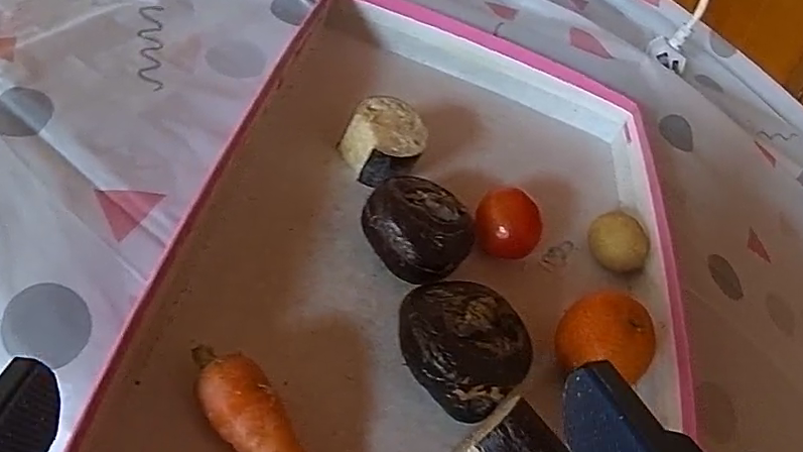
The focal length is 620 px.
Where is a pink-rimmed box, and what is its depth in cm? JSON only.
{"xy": [216, 192], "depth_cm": 20.9}
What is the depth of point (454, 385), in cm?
17.7
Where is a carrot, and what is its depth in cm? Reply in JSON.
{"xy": [265, 439], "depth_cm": 15.6}
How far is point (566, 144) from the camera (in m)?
0.311
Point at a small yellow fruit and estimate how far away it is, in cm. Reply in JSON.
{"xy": [618, 239], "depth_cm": 24.6}
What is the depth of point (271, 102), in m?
0.253
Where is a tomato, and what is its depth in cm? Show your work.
Pixel: (509, 224)
Edges: (509, 188), (509, 259)
Span in pixels = 259 - 188 = 71 px
True span ≈ 2.8 cm
Distance = focal length * true span / span in pixels = 620 * 2.8 / 71 = 24.5 cm
